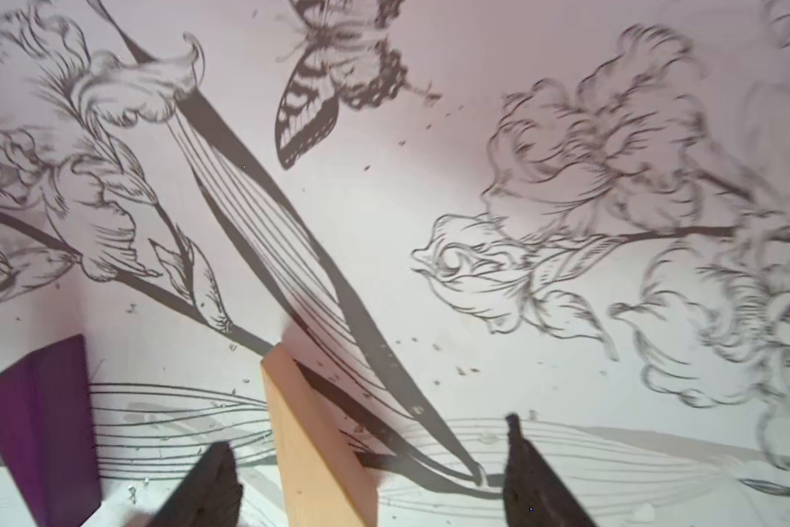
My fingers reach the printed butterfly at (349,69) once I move 0.010 metres left, 0.044 metres up and 0.133 metres forward.
